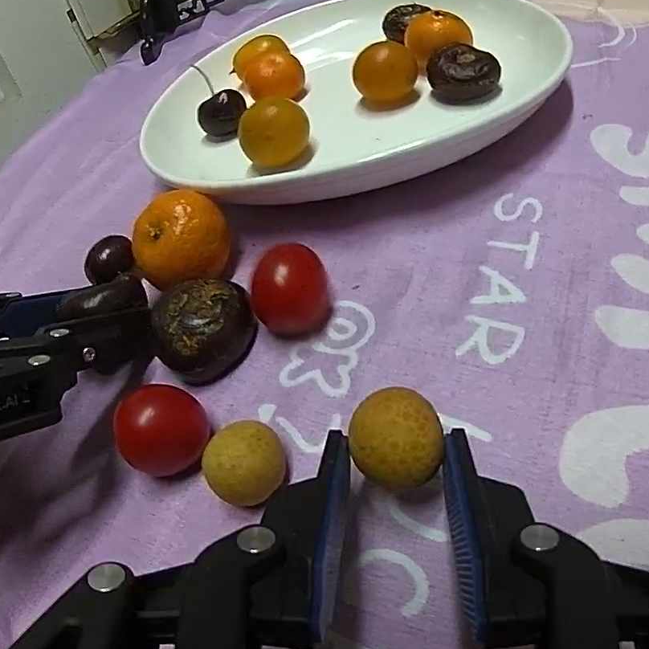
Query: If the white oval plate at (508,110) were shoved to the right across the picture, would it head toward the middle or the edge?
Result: the edge
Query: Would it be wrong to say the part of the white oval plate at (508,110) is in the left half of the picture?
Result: yes
